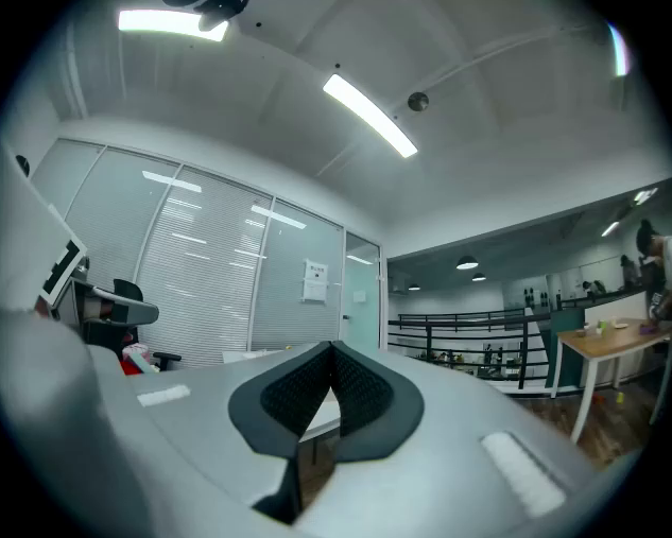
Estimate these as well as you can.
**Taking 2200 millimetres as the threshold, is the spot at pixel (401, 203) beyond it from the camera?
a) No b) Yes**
b

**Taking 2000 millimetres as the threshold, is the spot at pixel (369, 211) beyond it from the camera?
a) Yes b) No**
a

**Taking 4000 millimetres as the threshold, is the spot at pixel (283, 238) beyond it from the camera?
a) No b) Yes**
a

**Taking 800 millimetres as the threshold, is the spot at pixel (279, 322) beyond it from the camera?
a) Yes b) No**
a

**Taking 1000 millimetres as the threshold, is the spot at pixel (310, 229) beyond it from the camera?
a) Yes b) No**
a

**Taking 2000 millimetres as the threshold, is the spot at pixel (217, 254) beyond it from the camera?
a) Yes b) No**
b

